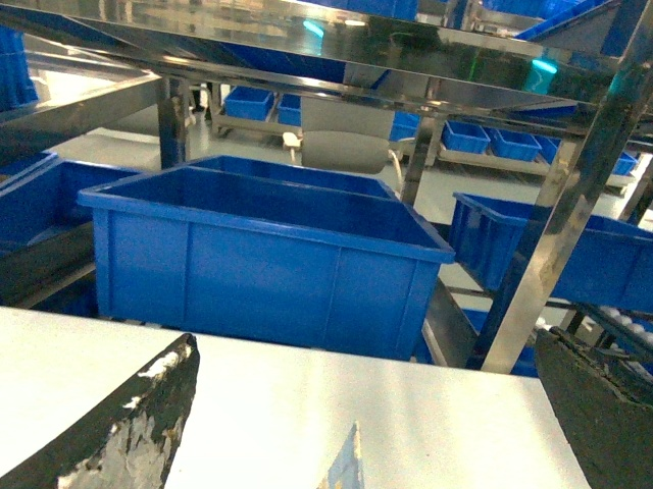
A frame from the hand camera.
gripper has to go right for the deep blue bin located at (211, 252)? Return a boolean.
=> false
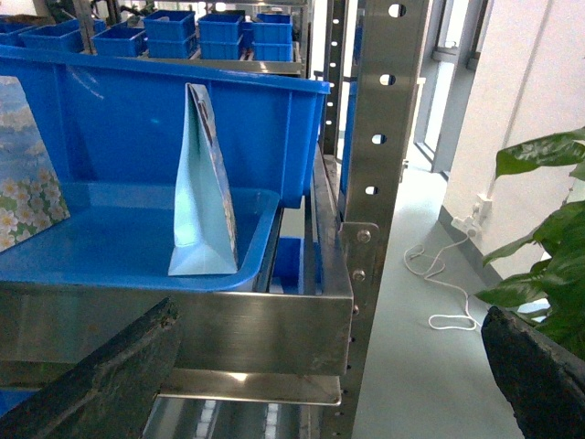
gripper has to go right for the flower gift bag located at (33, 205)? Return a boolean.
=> false
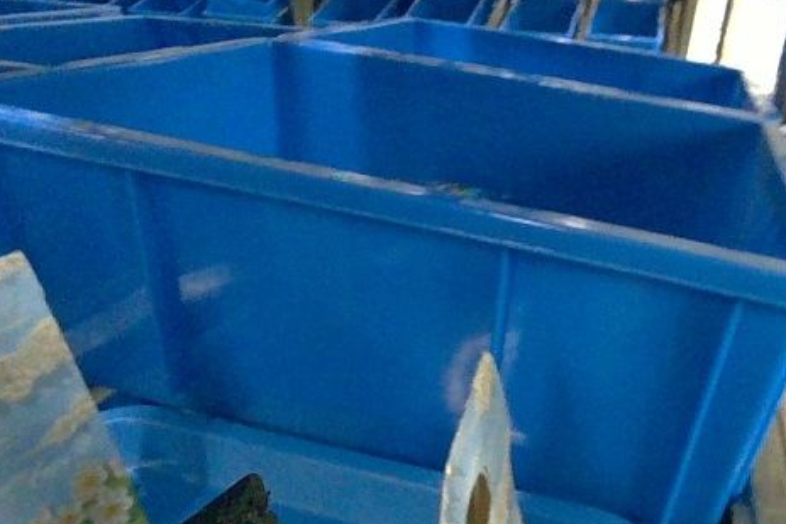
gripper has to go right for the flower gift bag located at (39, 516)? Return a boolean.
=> false
